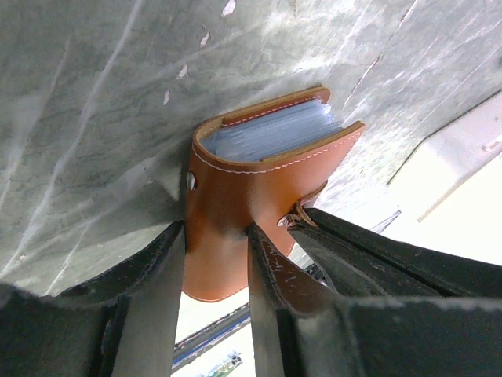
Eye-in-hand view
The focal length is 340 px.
what's the side-to-side gap from the fingers to the folded brown card holder at (x=245, y=181) 1.1 cm right
Estimate the camera's range to the folded brown card holder at (x=245, y=181). 11.3 cm
